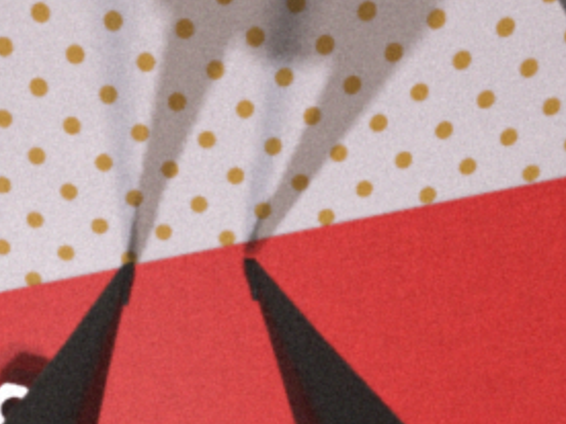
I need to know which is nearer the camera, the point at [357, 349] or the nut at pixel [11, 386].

The nut at pixel [11, 386] is nearer.

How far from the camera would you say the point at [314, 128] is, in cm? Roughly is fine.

Roughly 16 cm.

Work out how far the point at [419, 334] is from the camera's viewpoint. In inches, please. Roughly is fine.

Estimated at 8 in.

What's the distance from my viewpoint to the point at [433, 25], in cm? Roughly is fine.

Estimated at 17 cm.

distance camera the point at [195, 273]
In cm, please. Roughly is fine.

Its depth is about 17 cm.

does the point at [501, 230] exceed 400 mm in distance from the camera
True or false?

False.

